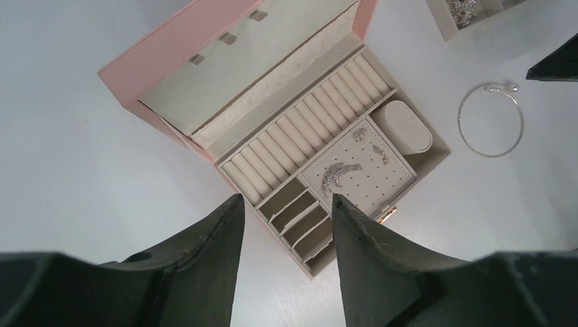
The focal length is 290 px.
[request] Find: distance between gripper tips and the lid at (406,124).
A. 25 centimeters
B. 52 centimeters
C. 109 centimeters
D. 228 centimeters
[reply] A. 25 centimeters
